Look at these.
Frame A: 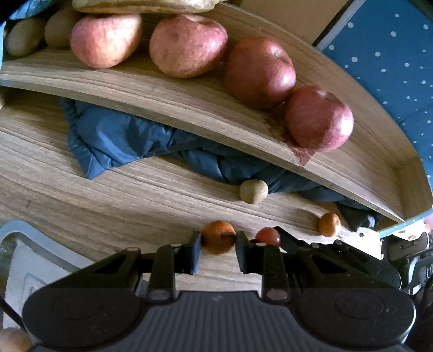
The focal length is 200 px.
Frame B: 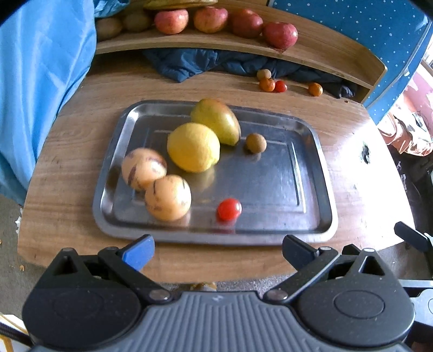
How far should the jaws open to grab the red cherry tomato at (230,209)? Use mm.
26 mm

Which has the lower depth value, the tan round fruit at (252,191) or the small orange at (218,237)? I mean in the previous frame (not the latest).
The small orange

